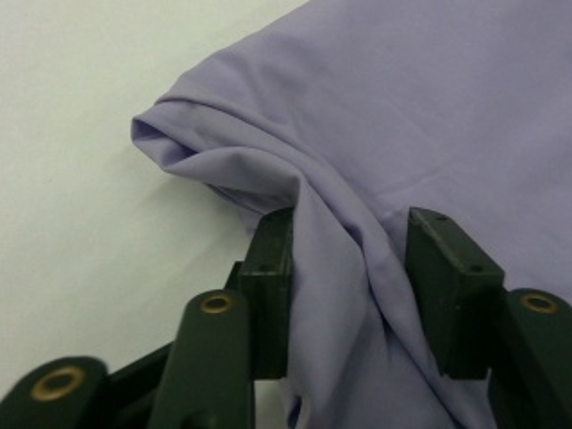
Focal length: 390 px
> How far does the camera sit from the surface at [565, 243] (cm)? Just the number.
9.1
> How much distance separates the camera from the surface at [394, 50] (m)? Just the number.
0.114
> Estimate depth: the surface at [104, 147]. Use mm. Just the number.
133
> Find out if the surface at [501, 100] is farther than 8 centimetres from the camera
Yes
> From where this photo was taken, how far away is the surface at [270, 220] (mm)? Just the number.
91
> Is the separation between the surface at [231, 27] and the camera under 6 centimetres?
No
